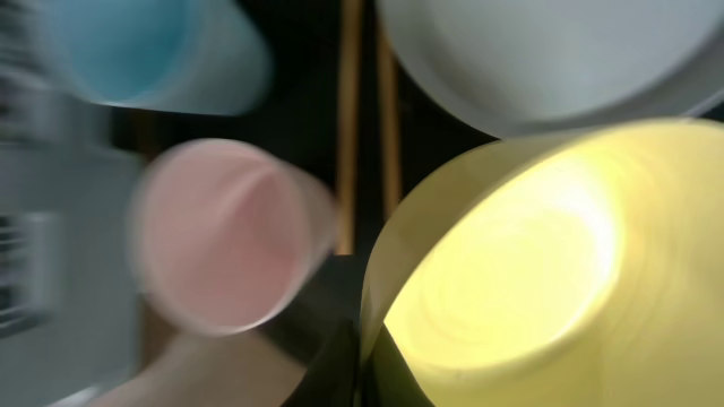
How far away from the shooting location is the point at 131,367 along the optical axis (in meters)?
0.259

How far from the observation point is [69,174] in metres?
0.205

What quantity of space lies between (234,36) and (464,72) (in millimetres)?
120

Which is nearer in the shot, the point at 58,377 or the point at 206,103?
the point at 206,103

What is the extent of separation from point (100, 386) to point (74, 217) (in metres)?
0.115

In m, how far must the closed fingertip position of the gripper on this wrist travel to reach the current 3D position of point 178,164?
0.105

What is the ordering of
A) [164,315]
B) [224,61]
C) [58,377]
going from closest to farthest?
[224,61] → [58,377] → [164,315]

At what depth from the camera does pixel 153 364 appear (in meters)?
0.263

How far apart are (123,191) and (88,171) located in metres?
0.026

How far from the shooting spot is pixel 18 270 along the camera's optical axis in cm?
18.8

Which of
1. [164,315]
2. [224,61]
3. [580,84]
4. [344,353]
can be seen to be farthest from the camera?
[164,315]

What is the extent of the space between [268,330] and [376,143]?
5.51 inches

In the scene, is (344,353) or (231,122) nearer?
(344,353)

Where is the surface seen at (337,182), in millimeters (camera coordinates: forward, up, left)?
(222, 12, 13)

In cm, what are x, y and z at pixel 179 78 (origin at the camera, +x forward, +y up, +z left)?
(14.9, 5.1, 7.3)

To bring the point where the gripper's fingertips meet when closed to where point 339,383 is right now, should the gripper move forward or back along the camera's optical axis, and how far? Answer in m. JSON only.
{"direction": "back", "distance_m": 0.033}

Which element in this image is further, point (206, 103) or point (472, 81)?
point (472, 81)

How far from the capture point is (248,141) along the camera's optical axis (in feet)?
0.769

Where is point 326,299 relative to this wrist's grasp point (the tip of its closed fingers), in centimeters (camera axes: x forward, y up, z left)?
(13.2, -2.5, 2.0)

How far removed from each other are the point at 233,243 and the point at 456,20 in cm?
16.8

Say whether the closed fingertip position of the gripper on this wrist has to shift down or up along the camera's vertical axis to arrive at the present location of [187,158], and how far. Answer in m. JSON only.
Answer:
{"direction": "up", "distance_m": 0.053}

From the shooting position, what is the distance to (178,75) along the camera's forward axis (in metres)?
0.149

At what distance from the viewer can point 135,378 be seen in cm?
26.8

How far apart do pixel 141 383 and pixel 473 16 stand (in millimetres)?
330

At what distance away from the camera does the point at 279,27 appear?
226mm

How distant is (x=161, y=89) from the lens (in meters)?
0.152

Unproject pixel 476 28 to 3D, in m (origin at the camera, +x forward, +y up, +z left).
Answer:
(0.199, 0.095, -0.064)
